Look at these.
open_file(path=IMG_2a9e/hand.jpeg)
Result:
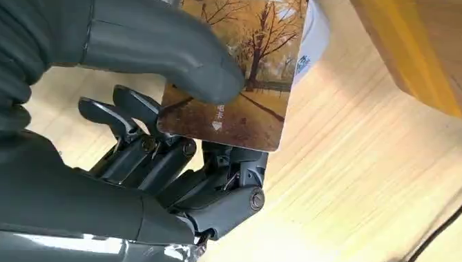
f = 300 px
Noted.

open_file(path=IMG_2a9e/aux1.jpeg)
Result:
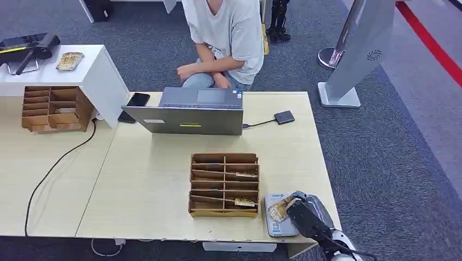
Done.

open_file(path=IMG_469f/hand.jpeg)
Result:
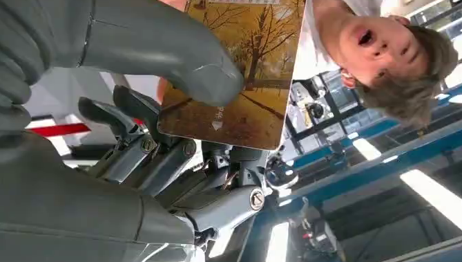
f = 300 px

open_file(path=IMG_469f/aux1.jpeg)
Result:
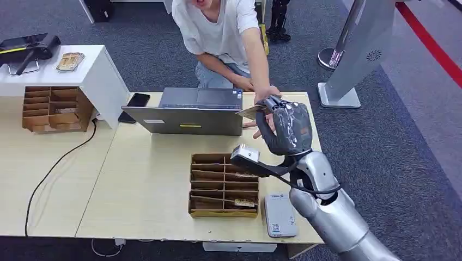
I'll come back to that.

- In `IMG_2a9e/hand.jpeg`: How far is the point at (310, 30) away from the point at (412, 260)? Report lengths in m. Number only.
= 0.363
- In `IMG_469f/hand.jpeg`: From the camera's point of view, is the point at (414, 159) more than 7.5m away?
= no
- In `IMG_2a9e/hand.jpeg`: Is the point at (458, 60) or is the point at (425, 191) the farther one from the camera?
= point at (425, 191)
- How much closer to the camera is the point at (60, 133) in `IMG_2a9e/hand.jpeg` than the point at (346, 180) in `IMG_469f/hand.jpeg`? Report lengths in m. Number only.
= 3.254
